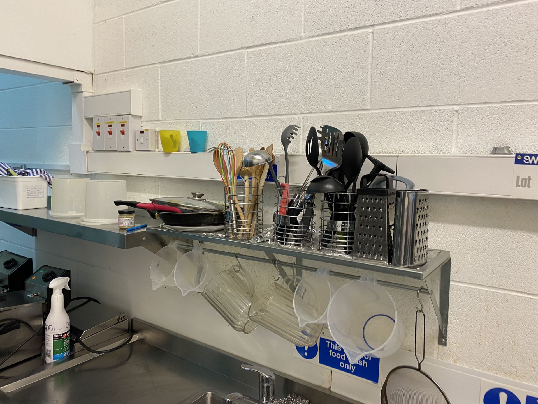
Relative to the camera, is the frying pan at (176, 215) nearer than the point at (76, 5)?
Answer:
yes
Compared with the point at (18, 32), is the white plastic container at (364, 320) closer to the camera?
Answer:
yes
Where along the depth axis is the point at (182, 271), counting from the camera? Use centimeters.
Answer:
155.7 centimeters
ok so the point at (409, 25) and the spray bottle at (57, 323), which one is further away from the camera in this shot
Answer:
the spray bottle at (57, 323)
